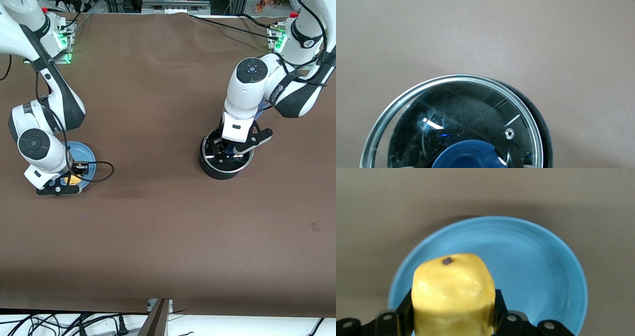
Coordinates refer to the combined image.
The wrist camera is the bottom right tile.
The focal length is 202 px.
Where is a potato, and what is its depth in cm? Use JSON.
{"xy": [453, 300], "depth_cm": 12.1}
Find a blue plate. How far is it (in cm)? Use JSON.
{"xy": [536, 272], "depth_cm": 21.0}
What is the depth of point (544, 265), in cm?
20.7
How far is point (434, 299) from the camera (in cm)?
12.2
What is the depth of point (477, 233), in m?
0.20
